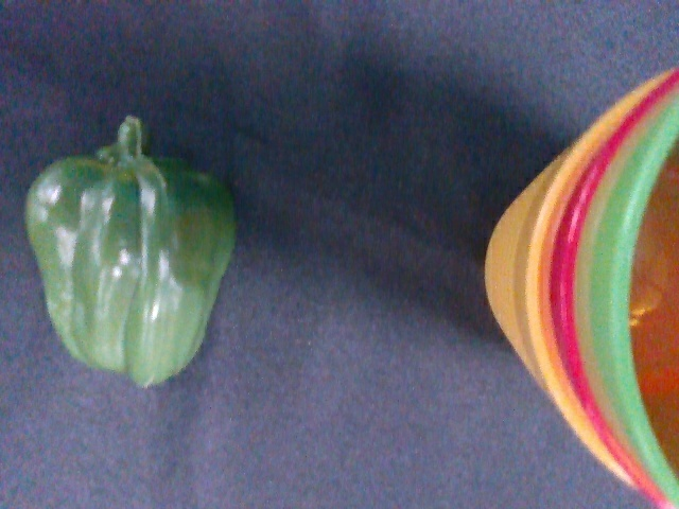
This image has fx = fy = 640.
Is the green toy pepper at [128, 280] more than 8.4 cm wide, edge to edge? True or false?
false
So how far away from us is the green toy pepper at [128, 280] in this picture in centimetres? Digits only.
14.9
